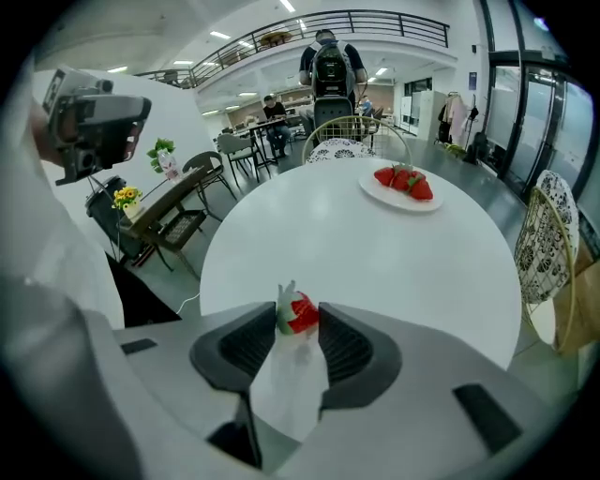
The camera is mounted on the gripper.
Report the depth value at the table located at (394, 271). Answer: Approximately 13.3 centimetres
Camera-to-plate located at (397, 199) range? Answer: Approximately 19.6 centimetres
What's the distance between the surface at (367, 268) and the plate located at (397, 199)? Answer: Approximately 13.8 centimetres
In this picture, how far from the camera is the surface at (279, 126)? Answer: Approximately 242.0 centimetres
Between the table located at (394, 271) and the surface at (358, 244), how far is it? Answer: Approximately 5.2 centimetres
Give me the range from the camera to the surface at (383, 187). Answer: Approximately 22.3 centimetres
